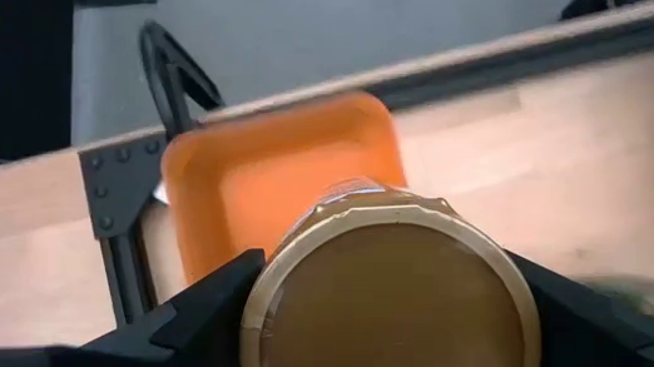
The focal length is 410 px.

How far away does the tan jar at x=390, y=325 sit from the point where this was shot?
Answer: about 78mm
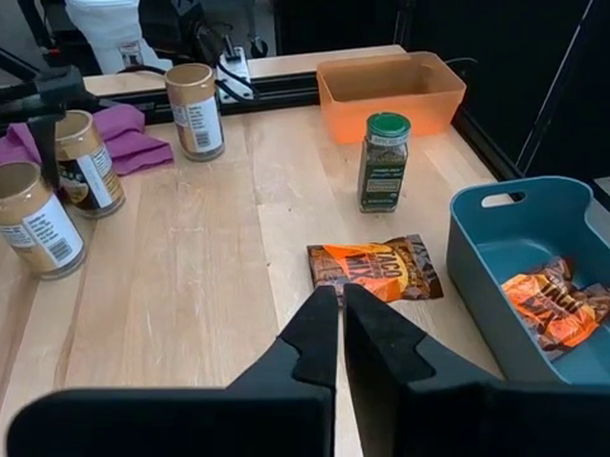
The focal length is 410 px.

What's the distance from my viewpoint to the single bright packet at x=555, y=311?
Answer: about 364mm
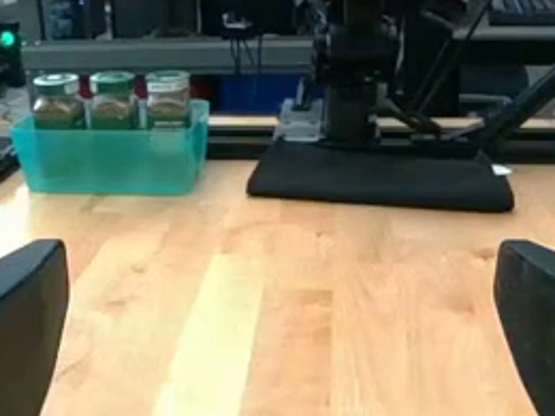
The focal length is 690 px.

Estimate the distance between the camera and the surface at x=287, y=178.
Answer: about 679mm
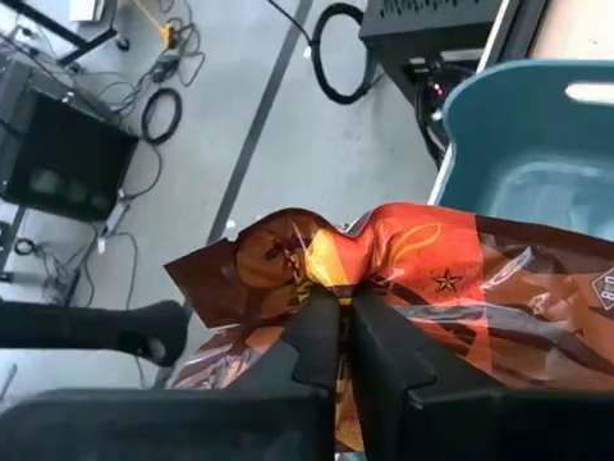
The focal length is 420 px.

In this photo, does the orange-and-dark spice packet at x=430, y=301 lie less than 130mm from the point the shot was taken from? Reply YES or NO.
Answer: YES
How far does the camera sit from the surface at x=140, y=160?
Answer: about 2100mm
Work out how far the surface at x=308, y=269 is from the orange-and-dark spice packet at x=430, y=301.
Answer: about 30mm
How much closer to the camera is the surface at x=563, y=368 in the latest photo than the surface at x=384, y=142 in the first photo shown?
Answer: 128mm
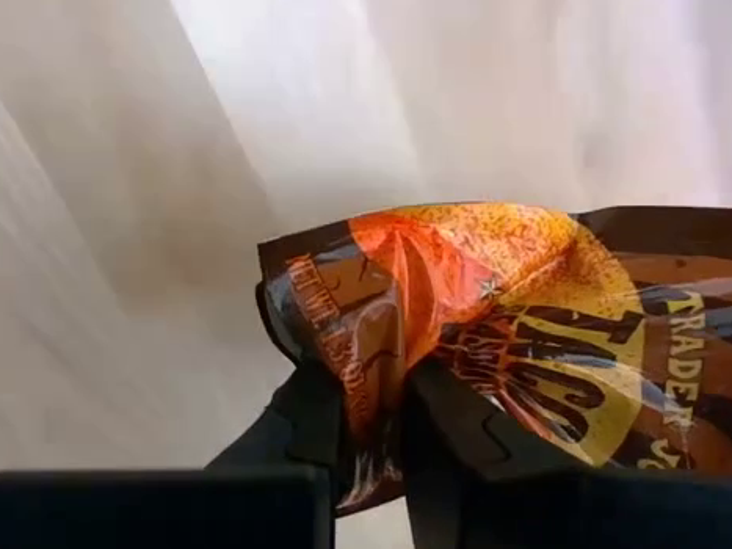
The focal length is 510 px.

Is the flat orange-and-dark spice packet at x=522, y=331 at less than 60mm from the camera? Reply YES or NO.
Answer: NO
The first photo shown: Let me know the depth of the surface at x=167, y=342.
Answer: about 60mm
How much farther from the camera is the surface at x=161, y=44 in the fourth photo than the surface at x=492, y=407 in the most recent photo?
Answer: 2154mm
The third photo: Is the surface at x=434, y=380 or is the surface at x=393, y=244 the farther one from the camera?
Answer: the surface at x=393, y=244
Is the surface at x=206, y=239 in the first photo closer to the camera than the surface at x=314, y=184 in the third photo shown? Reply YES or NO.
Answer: YES
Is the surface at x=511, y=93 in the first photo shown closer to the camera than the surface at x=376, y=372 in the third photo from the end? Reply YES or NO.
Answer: YES
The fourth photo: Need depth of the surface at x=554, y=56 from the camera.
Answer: about 252mm
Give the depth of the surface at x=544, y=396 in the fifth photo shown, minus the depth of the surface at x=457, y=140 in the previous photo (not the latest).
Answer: -113mm
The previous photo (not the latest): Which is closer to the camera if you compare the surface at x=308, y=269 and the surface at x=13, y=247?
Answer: the surface at x=308, y=269
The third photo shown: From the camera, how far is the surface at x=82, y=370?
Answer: about 413mm
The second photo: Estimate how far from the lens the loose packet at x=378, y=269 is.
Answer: about 405mm
